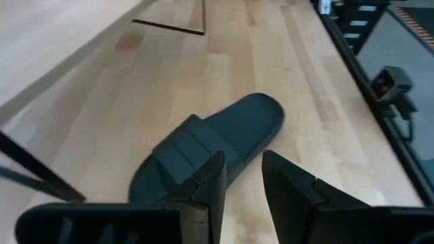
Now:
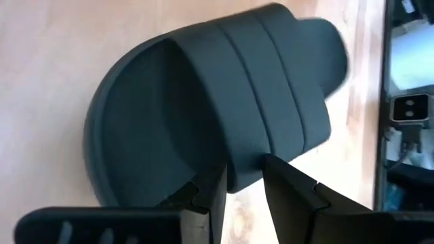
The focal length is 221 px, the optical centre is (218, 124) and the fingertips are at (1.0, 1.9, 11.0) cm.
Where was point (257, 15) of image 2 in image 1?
[184, 127]
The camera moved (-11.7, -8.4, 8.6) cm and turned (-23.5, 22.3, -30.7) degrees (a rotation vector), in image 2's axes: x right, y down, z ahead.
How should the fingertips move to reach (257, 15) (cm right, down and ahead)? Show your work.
Same point in image 1: (184, 127)
Lens distortion: small
With the camera's turn undone = (184, 127) rotated by (23.5, -22.3, 30.7) degrees = (112, -23)
Parallax in x = 112 - 257 = -145 px
Pixels from centre = 112 - 218 = -106 px
Depth = (focal length × move right - pixels from centre × move ahead) / parallax = (221 × (-11.7) - (-106) × 8.6) / (-145) = (-2585.7 - (-911.6)) / (-145) = -1674.1 / (-145) = 11.5 cm
Right of the camera = (x - centre x) × depth / focal length = (257 - 218) × 11.5 / 221 = 2.0 cm
Down from the camera = (y - centre y) × depth / focal length = (15 - 124) × 11.5 / 221 = -5.7 cm
Offset = (right, down, depth) - fingertips = (2.0, -5.7, 11.5) - (1.0, 1.9, 11.0) = (1.0, -7.6, 0.5) cm
Would closing now pinch that exact spot? no
